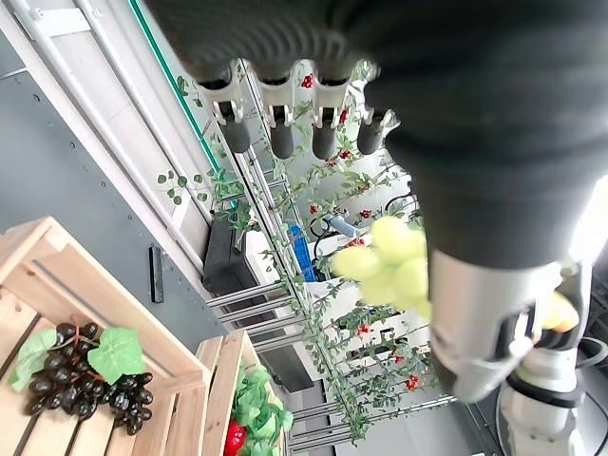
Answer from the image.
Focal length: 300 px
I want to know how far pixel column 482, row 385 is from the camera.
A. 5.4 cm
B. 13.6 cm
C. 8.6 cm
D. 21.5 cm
C. 8.6 cm
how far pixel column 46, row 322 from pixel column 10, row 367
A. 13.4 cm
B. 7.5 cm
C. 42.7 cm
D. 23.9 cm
B. 7.5 cm
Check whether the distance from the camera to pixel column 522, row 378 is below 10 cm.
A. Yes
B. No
B. No
